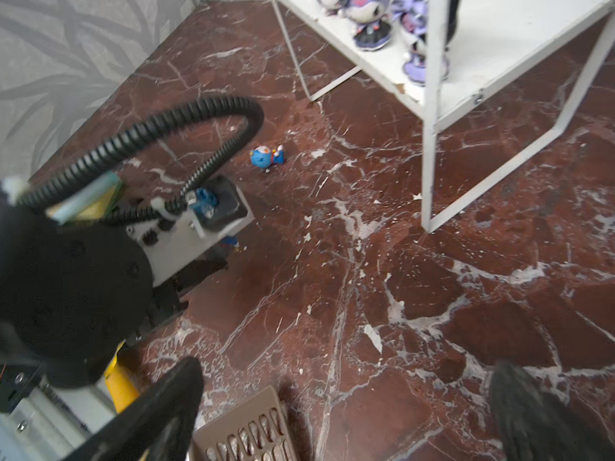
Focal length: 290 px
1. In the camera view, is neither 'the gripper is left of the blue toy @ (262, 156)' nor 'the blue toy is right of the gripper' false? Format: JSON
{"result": "no"}
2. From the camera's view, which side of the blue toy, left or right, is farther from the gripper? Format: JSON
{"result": "left"}
